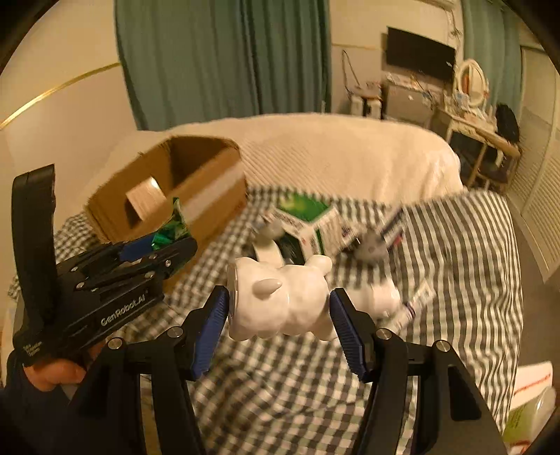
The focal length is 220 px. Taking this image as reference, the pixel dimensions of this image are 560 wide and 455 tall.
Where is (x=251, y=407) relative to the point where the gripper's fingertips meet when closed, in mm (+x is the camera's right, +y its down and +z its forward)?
(-30, 141, 38)

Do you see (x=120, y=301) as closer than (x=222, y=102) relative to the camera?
Yes

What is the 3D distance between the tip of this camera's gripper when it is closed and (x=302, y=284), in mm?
18

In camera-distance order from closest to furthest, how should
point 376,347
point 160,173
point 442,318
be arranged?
point 376,347, point 442,318, point 160,173

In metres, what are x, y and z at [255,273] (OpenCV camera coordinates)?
(-0.013, 0.021, 0.116)

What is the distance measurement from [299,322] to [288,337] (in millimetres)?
155

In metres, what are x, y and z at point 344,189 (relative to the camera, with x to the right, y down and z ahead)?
(0.140, -0.098, 0.443)

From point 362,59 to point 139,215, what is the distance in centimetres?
226.2

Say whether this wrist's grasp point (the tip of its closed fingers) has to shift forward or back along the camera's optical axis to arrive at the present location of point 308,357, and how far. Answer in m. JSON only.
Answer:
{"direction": "forward", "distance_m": 0.105}

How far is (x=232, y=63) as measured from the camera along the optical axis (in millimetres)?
1616

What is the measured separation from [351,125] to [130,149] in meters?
0.87

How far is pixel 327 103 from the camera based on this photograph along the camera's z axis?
1.93m

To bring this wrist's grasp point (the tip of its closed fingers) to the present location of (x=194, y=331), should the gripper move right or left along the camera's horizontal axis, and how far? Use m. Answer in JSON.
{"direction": "left", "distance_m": 0.036}

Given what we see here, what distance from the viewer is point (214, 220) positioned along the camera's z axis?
1.145 ft

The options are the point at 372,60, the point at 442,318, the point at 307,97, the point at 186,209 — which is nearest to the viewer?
the point at 442,318

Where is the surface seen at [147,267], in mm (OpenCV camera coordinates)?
(-81, 20, 113)

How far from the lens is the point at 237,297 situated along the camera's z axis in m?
0.11

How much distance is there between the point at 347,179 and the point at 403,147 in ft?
0.75

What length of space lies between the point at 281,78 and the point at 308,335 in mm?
2439

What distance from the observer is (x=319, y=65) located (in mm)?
1674

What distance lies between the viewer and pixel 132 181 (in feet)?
1.25

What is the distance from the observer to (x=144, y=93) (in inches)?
33.70

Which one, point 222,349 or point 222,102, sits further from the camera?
point 222,102

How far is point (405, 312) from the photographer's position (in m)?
0.23

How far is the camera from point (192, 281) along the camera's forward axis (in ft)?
1.10

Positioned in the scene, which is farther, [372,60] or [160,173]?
[372,60]

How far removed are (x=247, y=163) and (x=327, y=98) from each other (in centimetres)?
195.2
